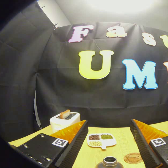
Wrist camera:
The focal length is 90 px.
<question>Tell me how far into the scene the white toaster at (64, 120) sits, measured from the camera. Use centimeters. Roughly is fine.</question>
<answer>Around 39 centimeters.</answer>
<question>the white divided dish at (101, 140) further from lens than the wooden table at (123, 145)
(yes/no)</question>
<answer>Yes.</answer>
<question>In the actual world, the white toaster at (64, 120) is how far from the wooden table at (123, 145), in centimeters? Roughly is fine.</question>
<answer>Approximately 31 centimeters.</answer>
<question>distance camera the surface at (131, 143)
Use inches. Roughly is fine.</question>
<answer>Close to 11 inches.</answer>
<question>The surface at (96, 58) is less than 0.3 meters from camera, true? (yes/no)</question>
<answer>No.</answer>
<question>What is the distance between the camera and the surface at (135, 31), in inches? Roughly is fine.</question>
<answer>28 inches, roughly.</answer>
